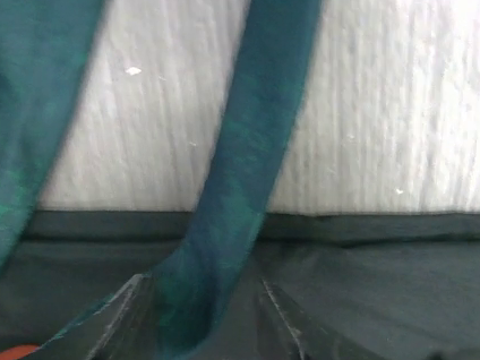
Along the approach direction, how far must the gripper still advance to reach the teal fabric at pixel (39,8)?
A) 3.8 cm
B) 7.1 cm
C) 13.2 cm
B) 7.1 cm

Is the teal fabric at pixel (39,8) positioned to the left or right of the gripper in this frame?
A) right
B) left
B) left

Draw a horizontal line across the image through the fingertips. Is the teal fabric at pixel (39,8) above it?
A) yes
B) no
A) yes

